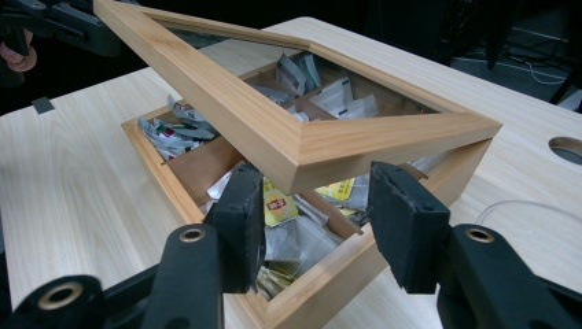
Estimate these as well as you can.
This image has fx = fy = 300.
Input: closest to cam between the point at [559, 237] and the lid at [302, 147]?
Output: the lid at [302, 147]
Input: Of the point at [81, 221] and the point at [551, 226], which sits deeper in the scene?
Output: the point at [81, 221]
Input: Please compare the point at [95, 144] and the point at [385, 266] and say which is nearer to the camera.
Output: the point at [385, 266]
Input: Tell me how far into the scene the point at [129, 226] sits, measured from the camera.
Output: 11.1in
